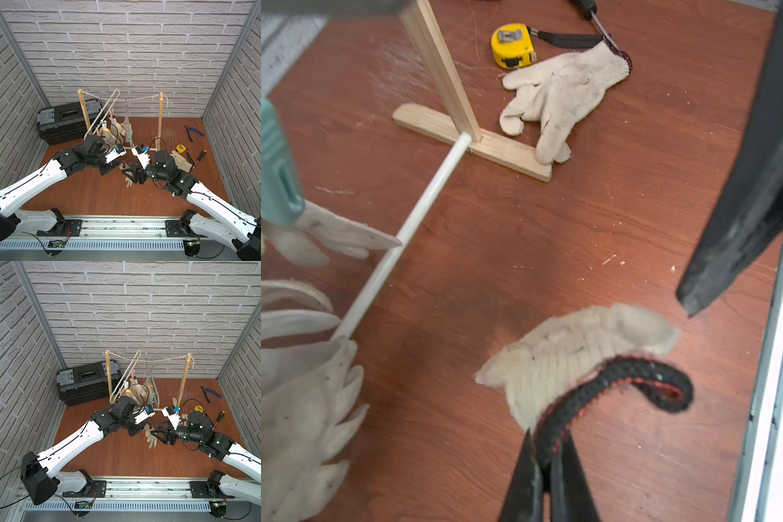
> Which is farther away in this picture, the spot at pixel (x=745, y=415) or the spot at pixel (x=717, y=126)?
The spot at pixel (x=717, y=126).
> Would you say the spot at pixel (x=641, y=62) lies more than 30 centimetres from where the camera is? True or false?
True.
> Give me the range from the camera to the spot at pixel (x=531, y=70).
Around 41.4 centimetres.
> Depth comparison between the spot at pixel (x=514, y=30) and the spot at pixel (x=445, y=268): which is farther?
The spot at pixel (x=514, y=30).
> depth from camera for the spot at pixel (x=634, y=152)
Around 36.4 centimetres.
